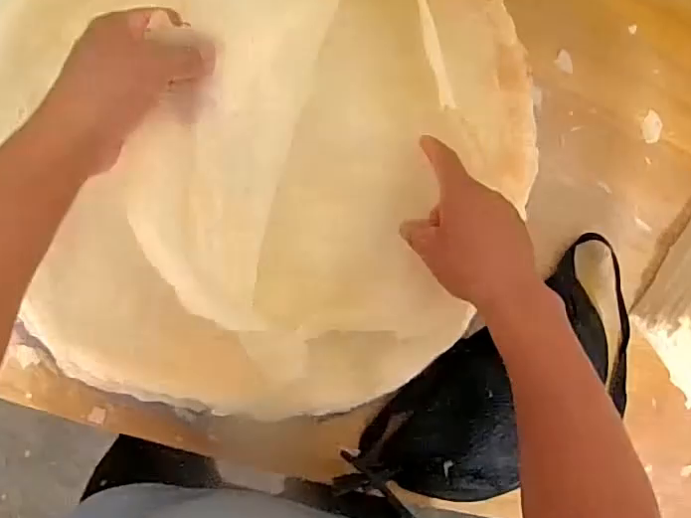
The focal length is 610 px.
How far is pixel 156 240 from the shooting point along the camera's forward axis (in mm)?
388

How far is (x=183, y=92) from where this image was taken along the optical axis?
15.05 inches

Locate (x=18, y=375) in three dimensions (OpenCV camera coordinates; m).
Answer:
(-0.345, 0.118, 0.574)

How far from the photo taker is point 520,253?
423mm

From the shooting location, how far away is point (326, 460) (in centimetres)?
60.8

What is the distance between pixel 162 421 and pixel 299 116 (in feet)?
1.102

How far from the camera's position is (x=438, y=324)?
1.729 feet

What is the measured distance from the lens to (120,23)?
338mm

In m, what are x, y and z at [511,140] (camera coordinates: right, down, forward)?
(0.147, -0.107, 0.525)

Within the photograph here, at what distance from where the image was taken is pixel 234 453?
0.616 m

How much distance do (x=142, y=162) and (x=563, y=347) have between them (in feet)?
0.988

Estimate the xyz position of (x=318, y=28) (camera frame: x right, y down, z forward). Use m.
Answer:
(-0.020, -0.204, 0.512)

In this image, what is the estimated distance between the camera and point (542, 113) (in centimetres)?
62.5

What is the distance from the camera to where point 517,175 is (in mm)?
527
